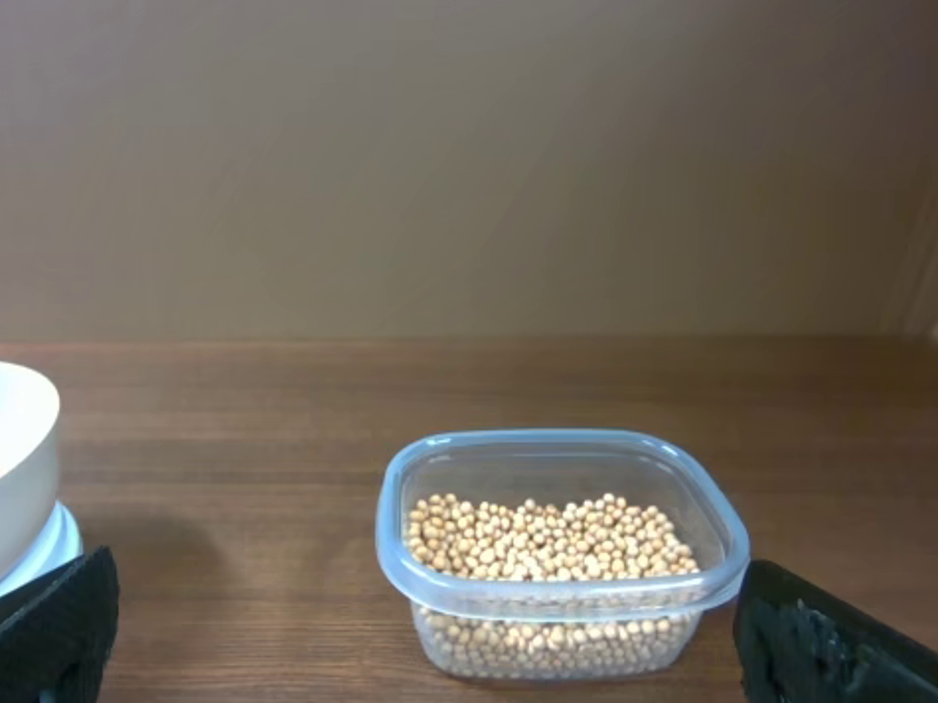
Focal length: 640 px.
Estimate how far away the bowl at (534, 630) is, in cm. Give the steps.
Physical span ~ 15.3 cm
Edge pixels: (380, 559), (749, 550)
Apparent span = sqrt((749 - 380)**2 + (559 - 550)**2) = 369 px
Distance = focal length * physical span / apparent span = 640 * 15.3 / 369 = 26.5 cm
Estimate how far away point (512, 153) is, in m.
0.57
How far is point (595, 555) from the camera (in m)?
0.32
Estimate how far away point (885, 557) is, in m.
0.36
